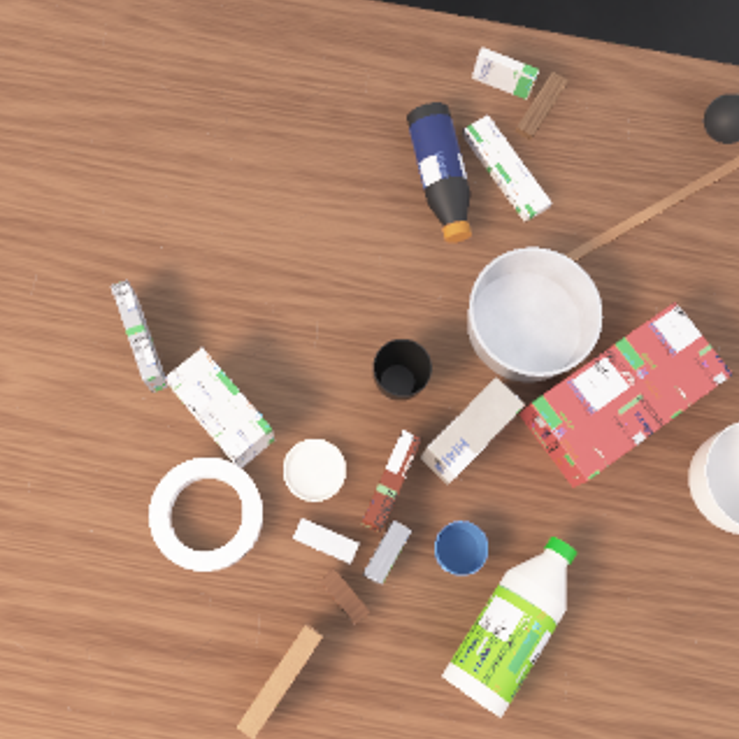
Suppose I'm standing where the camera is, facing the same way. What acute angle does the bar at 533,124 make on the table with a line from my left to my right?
approx. 58°
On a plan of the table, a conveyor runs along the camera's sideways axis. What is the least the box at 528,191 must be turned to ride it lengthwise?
approx. 57°
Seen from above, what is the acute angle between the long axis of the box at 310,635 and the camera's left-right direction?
approx. 55°
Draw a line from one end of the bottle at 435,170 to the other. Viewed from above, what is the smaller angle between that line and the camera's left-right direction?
approx. 78°
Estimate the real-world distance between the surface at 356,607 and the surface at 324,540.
approx. 2.9 in
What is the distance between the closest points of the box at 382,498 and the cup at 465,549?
approx. 2.1 in
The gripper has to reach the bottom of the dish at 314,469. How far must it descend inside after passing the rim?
approx. 0.4 in
